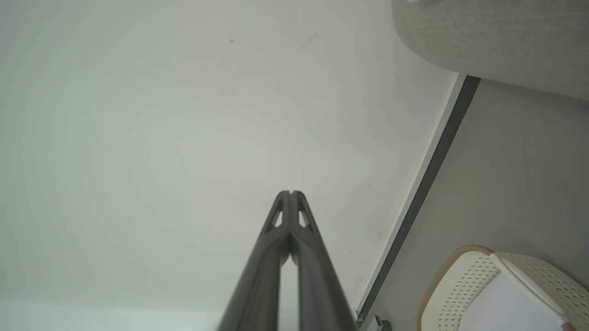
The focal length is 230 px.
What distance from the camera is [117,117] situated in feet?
1.768

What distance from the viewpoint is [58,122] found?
20.73 inches

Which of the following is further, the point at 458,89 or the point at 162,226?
the point at 162,226

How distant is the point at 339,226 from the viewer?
0.743 meters

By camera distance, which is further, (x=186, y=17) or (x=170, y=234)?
(x=170, y=234)

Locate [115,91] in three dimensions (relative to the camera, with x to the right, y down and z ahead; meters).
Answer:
(-0.409, -0.211, 0.514)

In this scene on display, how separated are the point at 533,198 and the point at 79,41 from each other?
94.1 centimetres

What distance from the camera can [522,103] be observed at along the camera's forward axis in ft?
1.376

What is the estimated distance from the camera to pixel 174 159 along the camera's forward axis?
0.600 m

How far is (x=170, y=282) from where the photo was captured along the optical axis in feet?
2.626

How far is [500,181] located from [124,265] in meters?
1.061

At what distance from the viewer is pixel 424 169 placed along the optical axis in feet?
2.203

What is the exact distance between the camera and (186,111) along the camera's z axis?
0.550 metres

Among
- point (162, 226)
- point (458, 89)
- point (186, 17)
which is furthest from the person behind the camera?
point (162, 226)

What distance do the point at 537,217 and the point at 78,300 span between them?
4.399 feet

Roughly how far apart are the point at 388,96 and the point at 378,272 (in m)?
0.625

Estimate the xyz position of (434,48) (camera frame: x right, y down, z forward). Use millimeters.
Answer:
(209, -200, 328)
